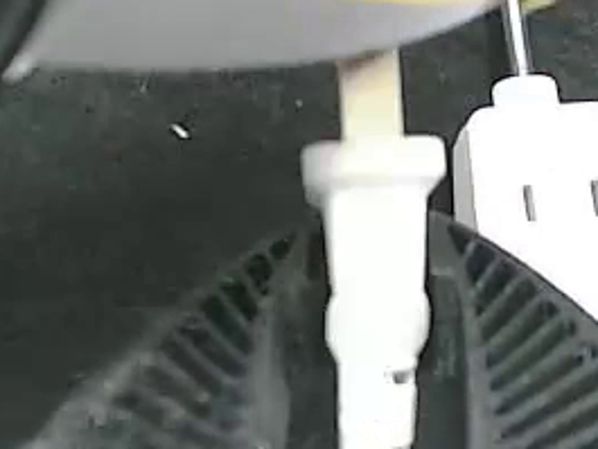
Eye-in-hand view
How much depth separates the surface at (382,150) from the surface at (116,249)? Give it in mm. 66 mm
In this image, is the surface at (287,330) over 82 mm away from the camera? yep
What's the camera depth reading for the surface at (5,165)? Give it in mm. 183 mm
